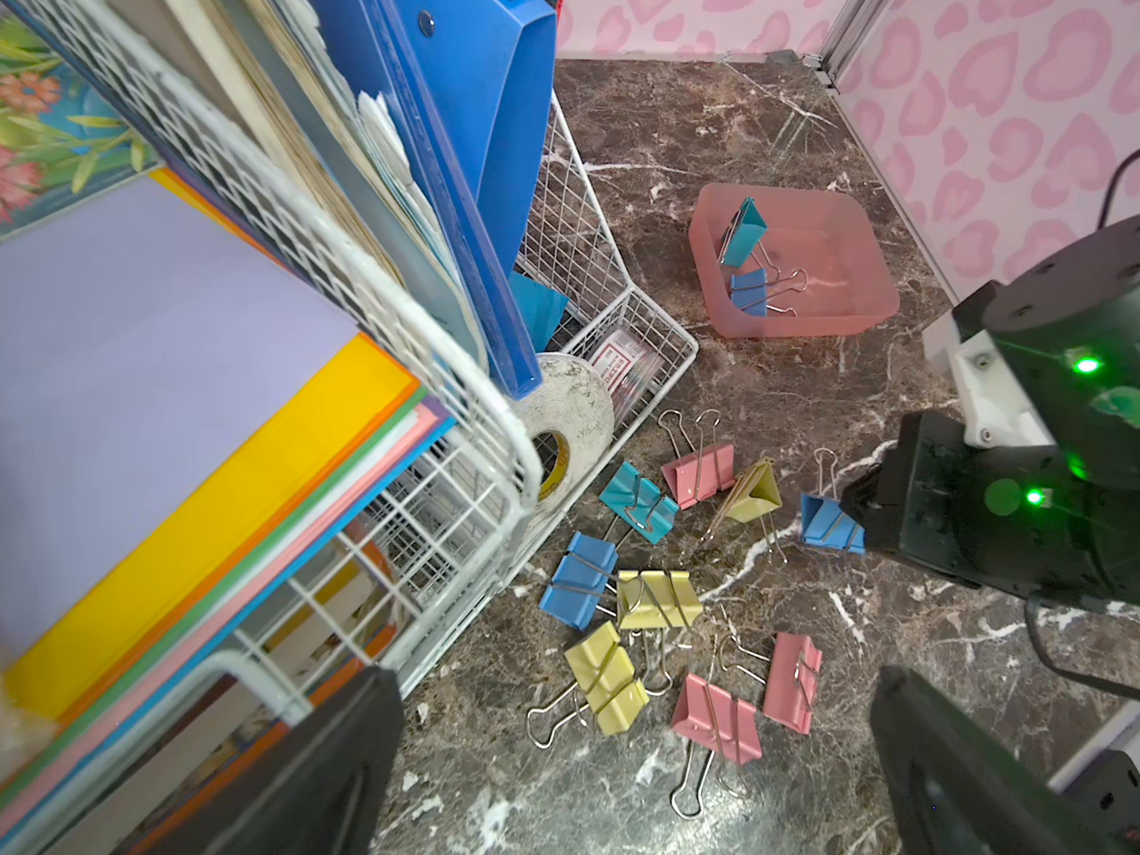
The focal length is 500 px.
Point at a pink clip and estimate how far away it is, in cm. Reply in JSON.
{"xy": [729, 738], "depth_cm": 30.0}
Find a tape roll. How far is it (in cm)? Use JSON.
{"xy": [565, 412], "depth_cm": 29.3}
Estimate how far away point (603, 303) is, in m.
0.412
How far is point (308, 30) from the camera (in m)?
0.136
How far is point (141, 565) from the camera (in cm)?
10.2
